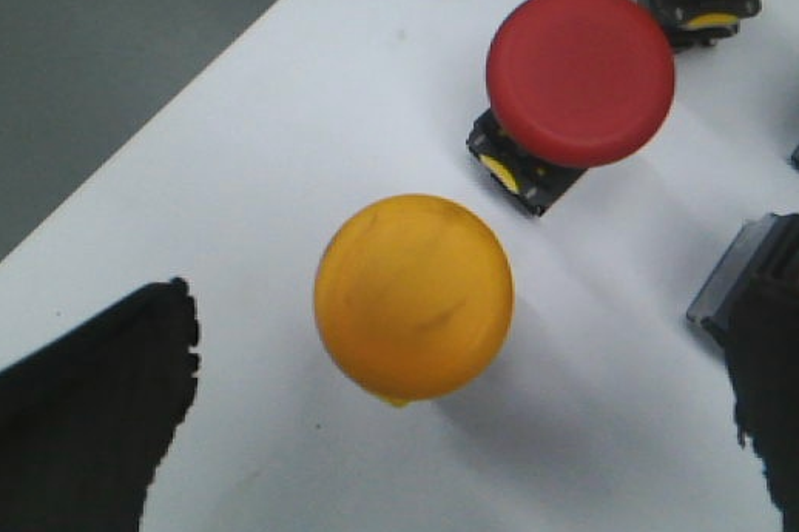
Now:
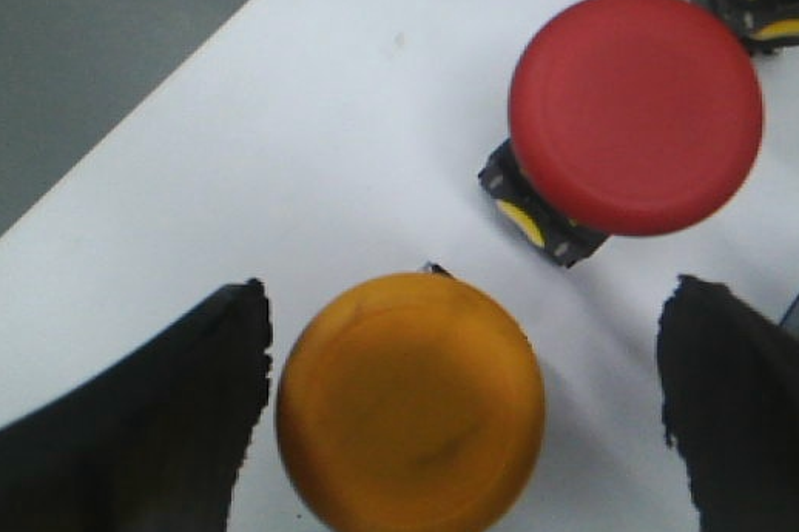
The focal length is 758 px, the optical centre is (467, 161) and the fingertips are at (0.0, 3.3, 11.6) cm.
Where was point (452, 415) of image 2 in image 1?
[443, 294]
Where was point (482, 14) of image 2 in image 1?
[468, 13]
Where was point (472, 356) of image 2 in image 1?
[459, 251]
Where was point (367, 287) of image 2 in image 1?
[381, 203]
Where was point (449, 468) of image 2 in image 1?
[441, 332]
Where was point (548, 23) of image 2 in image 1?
[515, 10]
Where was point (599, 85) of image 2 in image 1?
[552, 54]
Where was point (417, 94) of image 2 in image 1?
[415, 78]
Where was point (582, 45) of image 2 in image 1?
[540, 24]
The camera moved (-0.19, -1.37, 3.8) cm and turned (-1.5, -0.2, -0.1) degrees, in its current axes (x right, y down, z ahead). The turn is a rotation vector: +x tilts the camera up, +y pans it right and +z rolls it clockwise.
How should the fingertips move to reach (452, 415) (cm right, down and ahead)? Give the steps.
Same point in image 1: (443, 294)
Lens distortion: small
With the camera's turn undone = (443, 294) rotated by (1.5, 0.2, 0.1) degrees = (446, 274)
Disparity in y = 274 − 415 = -141 px
Pixels from centre = 274 − 161 = 113 px
Depth = (focal length × move down − pixels from centre × move ahead) / disparity = (758 × (-1.37) − 113 × 3.8) / (-141) = (-1038.46 − 429.4) / (-141) = -1467.86 / (-141) = 10.4 cm
Right of the camera = (x − centre x) × depth / focal length = (452 − 467) × 10.4 / 758 = -0.2 cm
Down from the camera = (y − centre y) × depth / focal length = (415 − 161) × 10.4 / 758 = 3.5 cm
Offset = (right, down, depth) − fingertips = (-0.2, 3.5, 10.4) − (0.0, 3.3, 11.6) = (-0.2, 0.2, -1.2) cm
Would closing now pinch that exact spot? yes
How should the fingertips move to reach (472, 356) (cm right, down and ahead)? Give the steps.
Same point in image 1: (459, 251)
Lens distortion: small
With the camera's turn undone = (459, 251) rotated by (1.5, 0.2, 0.1) degrees = (462, 231)
Disparity in y = 231 − 356 = -125 px
Pixels from centre = 231 − 161 = 70 px
Depth = (focal length × move down − pixels from centre × move ahead) / disparity = (758 × (-1.37) − 70 × 3.8) / (-125) = (-1038.46 − 266) / (-125) = -1304.46 / (-125) = 10.4 cm
Right of the camera = (x − centre x) × depth / focal length = (472 − 467) × 10.4 / 758 = 0.1 cm
Down from the camera = (y − centre y) × depth / focal length = (356 − 161) × 10.4 / 758 = 2.7 cm
Offset = (right, down, depth) − fingertips = (0.1, 2.7, 10.4) − (0.0, 3.3, 11.6) = (0.1, -0.6, -1.2) cm
Would closing now pinch that exact spot? yes
